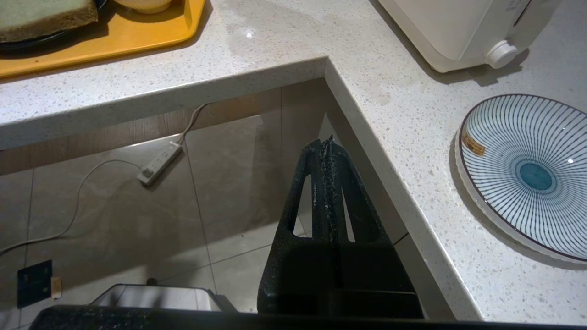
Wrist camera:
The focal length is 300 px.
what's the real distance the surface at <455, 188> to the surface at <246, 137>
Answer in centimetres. I get 111.6 cm.
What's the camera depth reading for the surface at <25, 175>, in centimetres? Close to 118.9 cm.
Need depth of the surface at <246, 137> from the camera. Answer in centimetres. 133.9 cm.
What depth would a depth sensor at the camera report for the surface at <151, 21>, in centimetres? Roughly 40.1 cm from the viewpoint.
